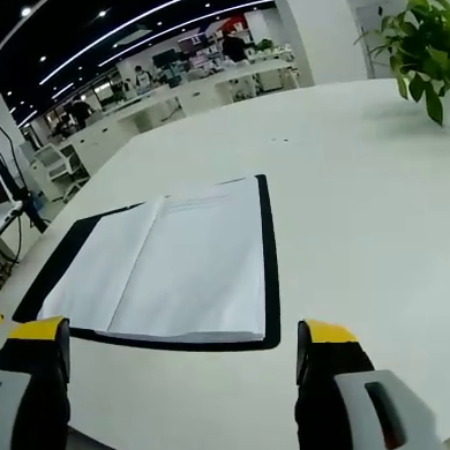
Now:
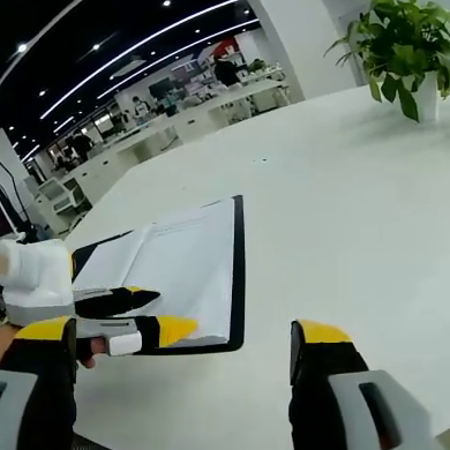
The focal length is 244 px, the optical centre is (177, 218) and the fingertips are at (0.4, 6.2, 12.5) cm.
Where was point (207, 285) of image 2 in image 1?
[235, 272]
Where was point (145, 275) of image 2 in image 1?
[161, 254]
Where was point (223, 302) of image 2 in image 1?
[256, 294]
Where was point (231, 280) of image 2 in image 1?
[262, 269]
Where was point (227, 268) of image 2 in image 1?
[257, 253]
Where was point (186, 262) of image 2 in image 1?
[208, 244]
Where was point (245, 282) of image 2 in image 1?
[277, 270]
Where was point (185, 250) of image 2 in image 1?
[206, 230]
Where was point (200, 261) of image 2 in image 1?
[224, 243]
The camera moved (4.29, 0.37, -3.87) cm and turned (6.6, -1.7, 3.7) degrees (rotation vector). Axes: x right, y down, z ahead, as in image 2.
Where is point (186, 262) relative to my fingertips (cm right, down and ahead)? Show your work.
Same point in image 1: (208, 244)
Lens distortion: small
Corrected for the turn = (208, 244) rotated by (-6.6, 1.7, -3.7) degrees = (219, 271)
Shift in x = 219 - 186 = 33 px
Pixels from centre = 219 - 177 = 42 px
Depth = (focal length · move right - pixels from centre · move ahead) / shift = (244 · 4.29 - 42 · (-3.87)) / 33 = (1046.76 - (-162.54)) / 33 = 1209.3 / 33 = 36.6 cm
Right of the camera = (x - centre x) · depth / focal length = (186 - 177) · 36.6 / 244 = 1.4 cm
Down from the camera = (y - centre y) · depth / focal length = (262 - 218) · 36.6 / 244 = 6.6 cm
Offset = (right, down, depth) - fingertips = (1.4, 6.6, 36.6) - (0.4, 6.2, 12.5) = (1.0, 0.4, 24.1) cm
Between the fingers? no
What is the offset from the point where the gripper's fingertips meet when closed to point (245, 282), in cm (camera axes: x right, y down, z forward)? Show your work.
Same point in image 1: (277, 270)
Lens distortion: too large to triangulate
Depth by eye ≈ 28.6 cm
Right of the camera ≈ 8.3 cm
Down from the camera ≈ 7.9 cm
Offset = (right, down, depth) - fingertips = (8.3, 7.9, 28.6) - (0.4, 6.2, 12.5) = (7.9, 1.7, 16.1) cm
Between the fingers? no
